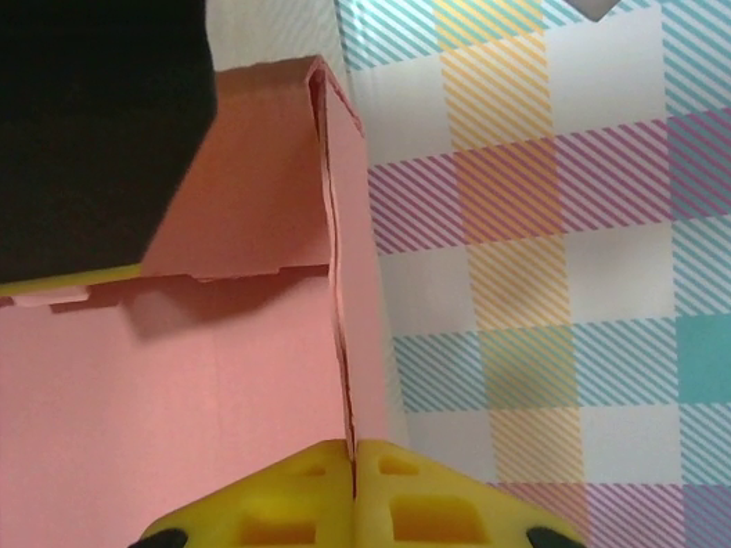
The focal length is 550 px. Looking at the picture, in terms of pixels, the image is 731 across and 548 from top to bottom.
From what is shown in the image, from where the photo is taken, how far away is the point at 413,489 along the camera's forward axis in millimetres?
73

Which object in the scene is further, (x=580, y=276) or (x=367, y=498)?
(x=580, y=276)

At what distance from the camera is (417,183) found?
0.511 m

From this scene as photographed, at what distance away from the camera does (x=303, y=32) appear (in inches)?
14.88

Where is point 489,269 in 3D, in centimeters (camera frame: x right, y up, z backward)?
(11.7, 0.5, -52.0)

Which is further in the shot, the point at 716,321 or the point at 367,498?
the point at 716,321

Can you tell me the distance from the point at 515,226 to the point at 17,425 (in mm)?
439

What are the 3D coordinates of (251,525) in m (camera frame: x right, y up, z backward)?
(-0.015, -0.033, -0.071)

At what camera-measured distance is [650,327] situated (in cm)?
50.3

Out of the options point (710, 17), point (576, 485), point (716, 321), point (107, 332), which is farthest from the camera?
point (576, 485)

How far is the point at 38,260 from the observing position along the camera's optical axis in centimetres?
7.0

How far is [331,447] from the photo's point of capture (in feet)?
0.281

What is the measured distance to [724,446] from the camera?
1.708 ft

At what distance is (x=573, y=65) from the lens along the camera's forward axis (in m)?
0.455

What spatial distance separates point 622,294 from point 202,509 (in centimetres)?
50.1

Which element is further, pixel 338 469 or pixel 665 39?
pixel 665 39

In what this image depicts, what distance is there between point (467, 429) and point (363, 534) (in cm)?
53.9

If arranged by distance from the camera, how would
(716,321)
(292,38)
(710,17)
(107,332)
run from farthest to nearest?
(716,321) > (710,17) > (292,38) > (107,332)

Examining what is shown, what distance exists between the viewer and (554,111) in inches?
18.43

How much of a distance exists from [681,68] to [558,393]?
307 millimetres

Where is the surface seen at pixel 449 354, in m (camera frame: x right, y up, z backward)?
(0.084, -0.081, -0.554)

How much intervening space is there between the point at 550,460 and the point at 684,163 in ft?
1.020
